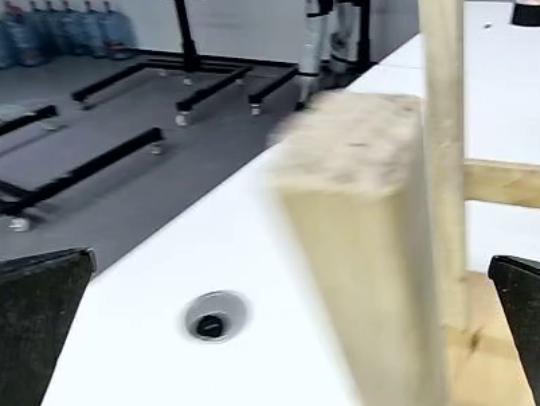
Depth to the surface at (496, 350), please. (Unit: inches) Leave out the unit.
9.3

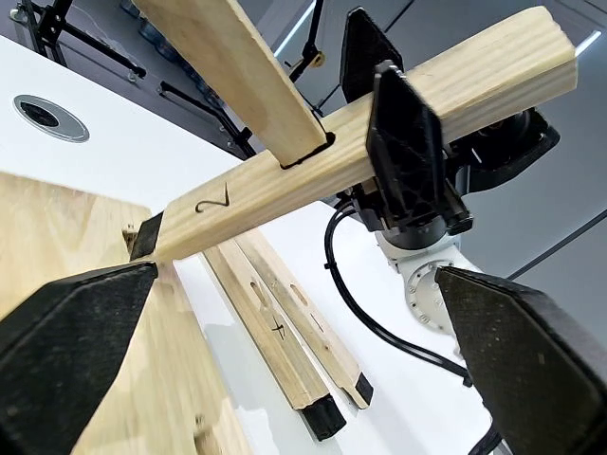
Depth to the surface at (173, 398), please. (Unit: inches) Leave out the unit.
5.6

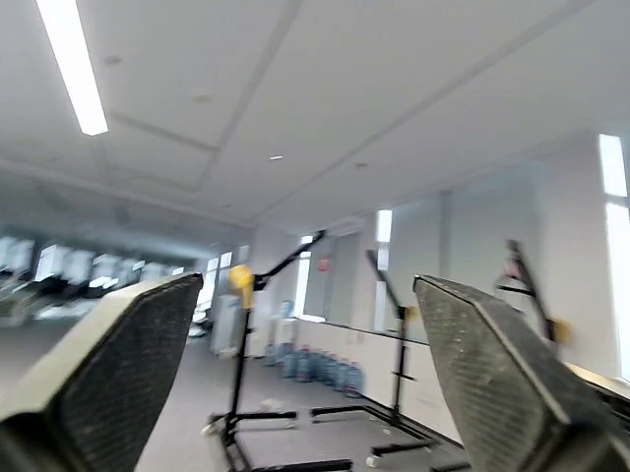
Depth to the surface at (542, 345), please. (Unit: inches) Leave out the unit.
2.7

